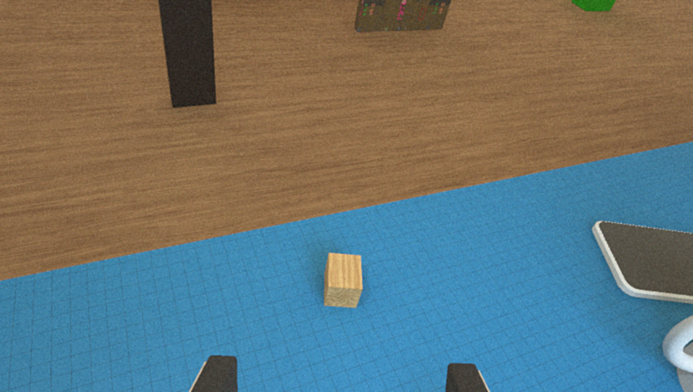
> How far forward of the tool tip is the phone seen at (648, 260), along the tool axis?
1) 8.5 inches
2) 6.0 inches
1
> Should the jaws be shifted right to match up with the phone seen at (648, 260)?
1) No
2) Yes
2
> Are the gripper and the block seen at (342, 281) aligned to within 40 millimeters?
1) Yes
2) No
1
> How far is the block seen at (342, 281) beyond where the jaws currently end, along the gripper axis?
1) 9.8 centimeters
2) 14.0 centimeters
2
